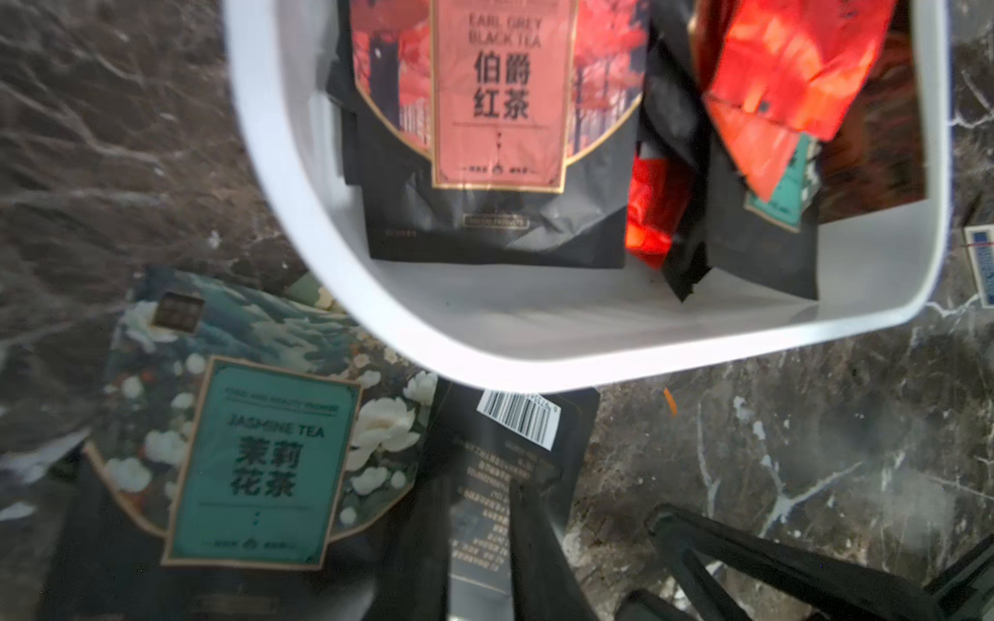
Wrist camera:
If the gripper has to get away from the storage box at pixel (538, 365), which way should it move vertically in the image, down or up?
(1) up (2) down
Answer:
2
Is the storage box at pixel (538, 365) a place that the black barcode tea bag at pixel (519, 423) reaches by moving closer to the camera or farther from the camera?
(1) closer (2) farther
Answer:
1
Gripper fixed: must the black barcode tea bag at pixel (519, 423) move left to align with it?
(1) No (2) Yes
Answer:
2
